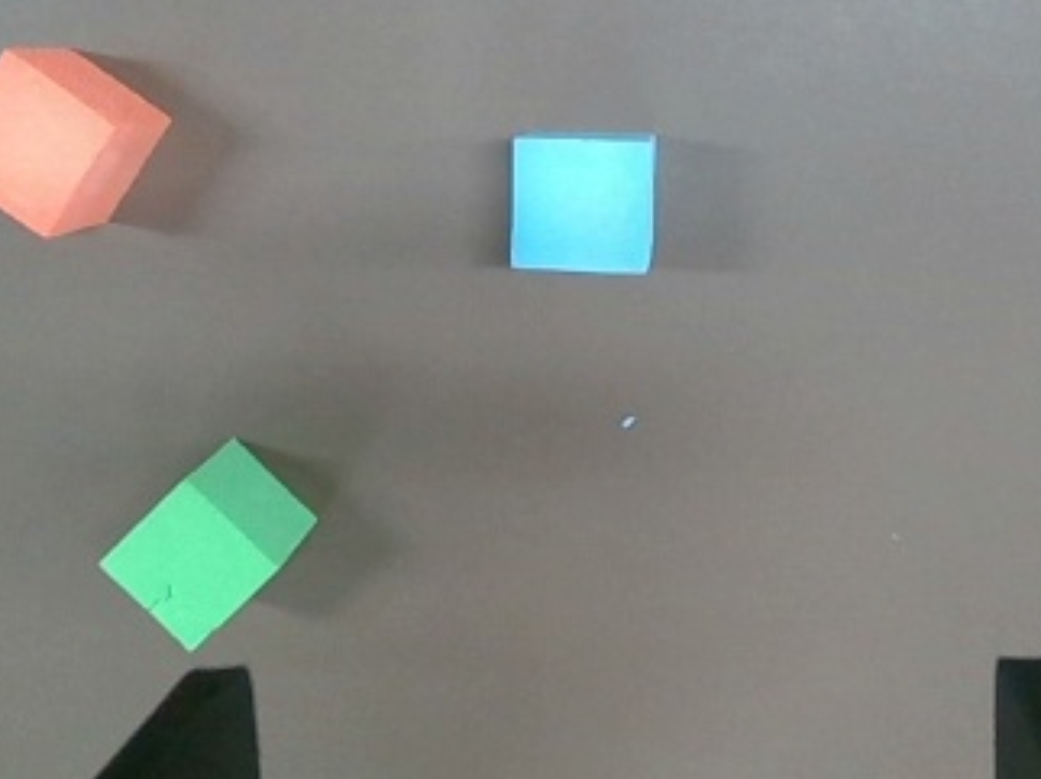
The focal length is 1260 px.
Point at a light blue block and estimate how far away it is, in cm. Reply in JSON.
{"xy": [583, 189], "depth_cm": 55.1}
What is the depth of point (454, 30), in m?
0.599
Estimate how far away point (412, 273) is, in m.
0.614
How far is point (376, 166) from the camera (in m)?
0.608
